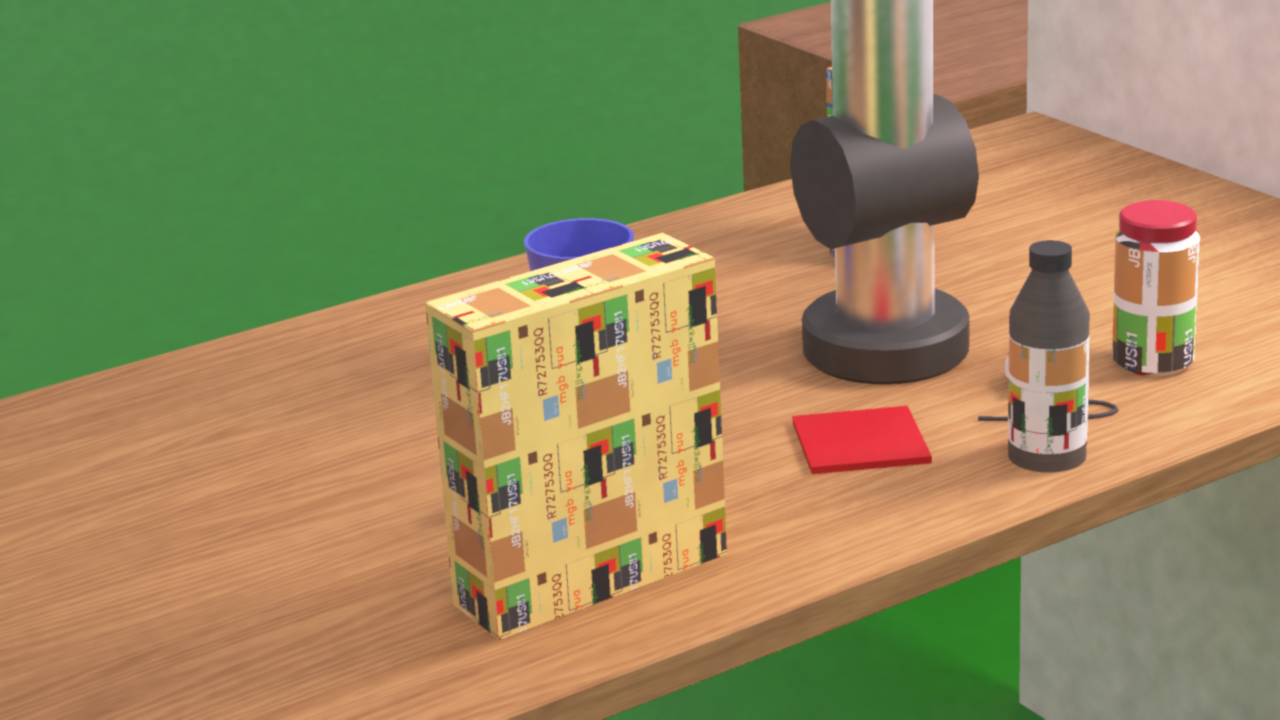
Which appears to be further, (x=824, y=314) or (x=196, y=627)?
(x=824, y=314)

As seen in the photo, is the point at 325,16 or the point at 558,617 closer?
the point at 558,617

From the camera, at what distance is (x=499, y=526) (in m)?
1.593

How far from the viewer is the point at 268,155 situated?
4727mm

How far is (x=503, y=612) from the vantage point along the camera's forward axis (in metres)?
1.617

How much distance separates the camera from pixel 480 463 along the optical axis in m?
1.574

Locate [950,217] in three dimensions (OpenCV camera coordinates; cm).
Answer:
(24.2, -11.1, 194.9)

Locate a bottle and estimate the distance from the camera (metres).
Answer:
(1048, 365), 1.767 metres

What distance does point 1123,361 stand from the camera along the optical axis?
194.6cm

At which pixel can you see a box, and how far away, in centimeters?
[579, 431], 160.5 centimeters

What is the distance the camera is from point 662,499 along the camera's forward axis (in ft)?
5.458

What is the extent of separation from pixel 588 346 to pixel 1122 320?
0.534 m

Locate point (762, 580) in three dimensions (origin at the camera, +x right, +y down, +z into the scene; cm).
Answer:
(8.2, 14.8, 167.8)

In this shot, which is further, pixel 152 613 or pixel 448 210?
pixel 448 210

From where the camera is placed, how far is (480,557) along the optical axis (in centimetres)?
161.2

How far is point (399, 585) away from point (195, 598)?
138 millimetres

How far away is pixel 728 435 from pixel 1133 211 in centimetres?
35.8

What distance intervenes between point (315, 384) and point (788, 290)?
0.417 meters

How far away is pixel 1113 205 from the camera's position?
7.499 ft
